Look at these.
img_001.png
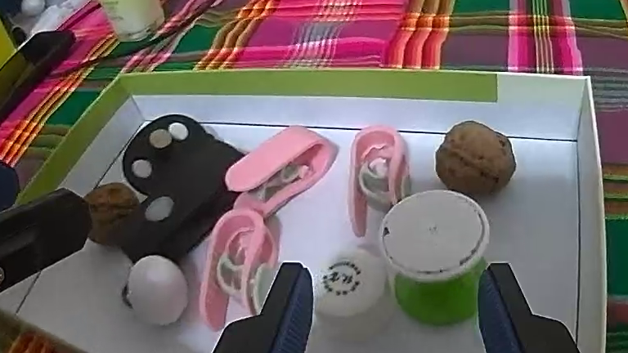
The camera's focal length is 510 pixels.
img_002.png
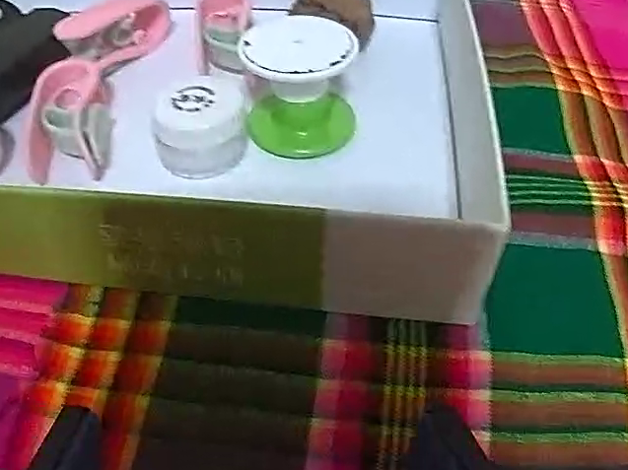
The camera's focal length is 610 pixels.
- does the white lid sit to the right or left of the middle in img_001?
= right
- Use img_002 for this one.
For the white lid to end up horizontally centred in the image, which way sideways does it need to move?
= right
